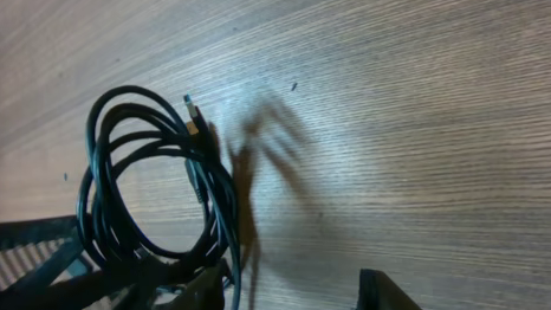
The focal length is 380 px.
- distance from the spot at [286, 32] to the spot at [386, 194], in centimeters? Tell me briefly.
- Measured point to point, the spot at [286, 32] and the spot at [386, 194] are 14.2 centimeters apart.
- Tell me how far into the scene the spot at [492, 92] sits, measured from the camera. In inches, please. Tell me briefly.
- The spot at [492, 92] is at a depth of 8.1 inches.
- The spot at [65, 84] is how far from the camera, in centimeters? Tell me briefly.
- Seen from the camera, the spot at [65, 84] lies at a depth of 49.5 centimeters.
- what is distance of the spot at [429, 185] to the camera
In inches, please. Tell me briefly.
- The range from the camera to the spot at [429, 185] is 9.0 inches.
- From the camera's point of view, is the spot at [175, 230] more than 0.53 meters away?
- No.
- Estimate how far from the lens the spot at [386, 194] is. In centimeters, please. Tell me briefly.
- In this image, the depth of the spot at [386, 194] is roughly 24.4 centimeters.
